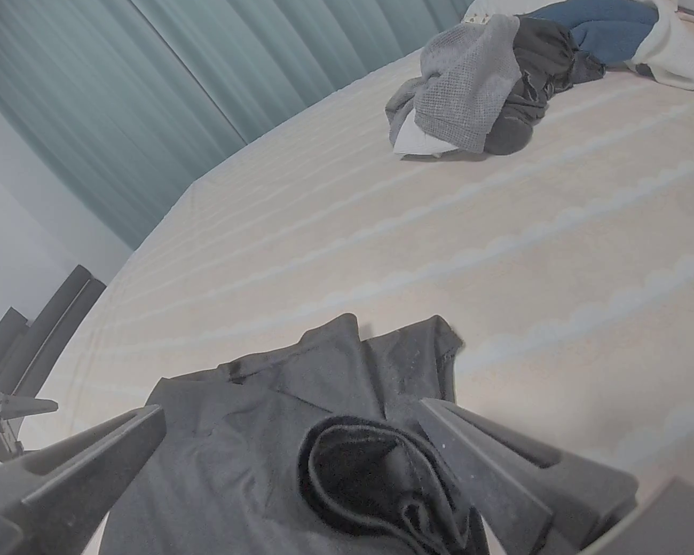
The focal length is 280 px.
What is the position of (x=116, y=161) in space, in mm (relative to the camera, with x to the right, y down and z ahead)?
(-1611, -851, 1443)

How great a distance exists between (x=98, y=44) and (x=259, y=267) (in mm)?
1932

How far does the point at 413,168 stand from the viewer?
1.060ft

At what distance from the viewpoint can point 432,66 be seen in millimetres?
278

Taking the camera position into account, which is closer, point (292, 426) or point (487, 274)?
point (292, 426)

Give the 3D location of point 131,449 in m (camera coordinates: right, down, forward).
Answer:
(-0.059, 0.051, 0.056)

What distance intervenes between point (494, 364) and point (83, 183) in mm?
2710

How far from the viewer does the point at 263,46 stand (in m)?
1.080

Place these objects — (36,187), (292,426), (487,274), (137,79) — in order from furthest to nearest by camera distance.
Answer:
1. (36,187)
2. (137,79)
3. (487,274)
4. (292,426)

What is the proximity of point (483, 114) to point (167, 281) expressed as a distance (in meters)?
0.576

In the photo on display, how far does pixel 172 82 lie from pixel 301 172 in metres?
1.393

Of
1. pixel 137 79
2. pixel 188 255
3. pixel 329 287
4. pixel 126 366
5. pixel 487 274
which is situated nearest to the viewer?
pixel 487 274

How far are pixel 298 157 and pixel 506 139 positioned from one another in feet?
1.493

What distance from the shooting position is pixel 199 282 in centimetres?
39.8

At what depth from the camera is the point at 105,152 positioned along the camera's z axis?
1.379 meters

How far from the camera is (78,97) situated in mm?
1059

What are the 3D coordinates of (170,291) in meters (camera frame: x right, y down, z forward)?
(-0.321, 0.028, 0.439)

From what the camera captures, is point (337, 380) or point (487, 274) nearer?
point (337, 380)

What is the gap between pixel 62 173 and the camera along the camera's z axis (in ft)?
4.684

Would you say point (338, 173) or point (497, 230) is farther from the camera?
point (338, 173)

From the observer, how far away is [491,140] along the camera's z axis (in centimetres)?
25.9

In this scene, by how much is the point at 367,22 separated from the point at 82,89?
70.76 inches

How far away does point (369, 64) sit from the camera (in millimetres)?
1175
